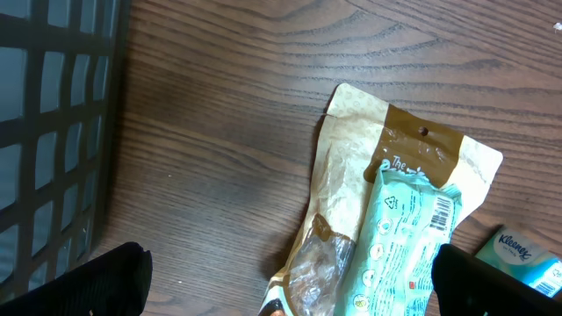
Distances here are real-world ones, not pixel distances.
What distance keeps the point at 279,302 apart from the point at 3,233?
18.8 cm

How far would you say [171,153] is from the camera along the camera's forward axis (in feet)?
0.762

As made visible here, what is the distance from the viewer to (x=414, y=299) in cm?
21.7

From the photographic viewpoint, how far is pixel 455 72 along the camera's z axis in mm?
220

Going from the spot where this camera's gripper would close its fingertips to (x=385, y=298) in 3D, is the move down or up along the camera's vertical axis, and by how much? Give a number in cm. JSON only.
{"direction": "down", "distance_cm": 6.8}

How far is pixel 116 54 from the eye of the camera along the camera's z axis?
191 mm

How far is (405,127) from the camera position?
0.222 m

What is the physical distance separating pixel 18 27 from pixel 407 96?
229 millimetres

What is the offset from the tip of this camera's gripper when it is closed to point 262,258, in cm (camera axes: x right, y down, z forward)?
(-1.8, 5.8, 16.5)

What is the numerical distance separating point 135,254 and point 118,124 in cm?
17.1

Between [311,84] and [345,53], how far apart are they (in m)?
0.034

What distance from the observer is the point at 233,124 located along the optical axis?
0.227 metres

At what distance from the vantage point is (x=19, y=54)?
0.341 feet

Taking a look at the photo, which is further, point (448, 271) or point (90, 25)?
point (90, 25)

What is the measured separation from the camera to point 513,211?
0.831 ft

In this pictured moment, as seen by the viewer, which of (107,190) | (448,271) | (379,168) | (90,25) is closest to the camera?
(448,271)

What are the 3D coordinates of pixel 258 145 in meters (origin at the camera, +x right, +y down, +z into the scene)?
(-0.020, -0.011, 0.232)

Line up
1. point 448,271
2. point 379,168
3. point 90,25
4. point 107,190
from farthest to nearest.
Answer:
point 107,190
point 379,168
point 90,25
point 448,271

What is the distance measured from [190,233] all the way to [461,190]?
0.764 ft

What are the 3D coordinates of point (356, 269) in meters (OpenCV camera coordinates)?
(0.053, 0.079, 0.203)

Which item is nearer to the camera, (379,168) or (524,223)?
(379,168)

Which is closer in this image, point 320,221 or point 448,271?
point 448,271

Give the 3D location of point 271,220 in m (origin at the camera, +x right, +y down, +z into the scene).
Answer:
(-0.010, 0.055, 0.250)

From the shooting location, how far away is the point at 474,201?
238 millimetres

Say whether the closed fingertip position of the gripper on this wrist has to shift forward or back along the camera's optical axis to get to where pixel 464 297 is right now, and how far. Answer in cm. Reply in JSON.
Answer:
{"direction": "back", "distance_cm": 1.7}

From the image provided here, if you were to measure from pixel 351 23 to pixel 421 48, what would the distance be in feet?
0.189

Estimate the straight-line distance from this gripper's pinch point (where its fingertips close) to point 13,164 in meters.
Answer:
0.116
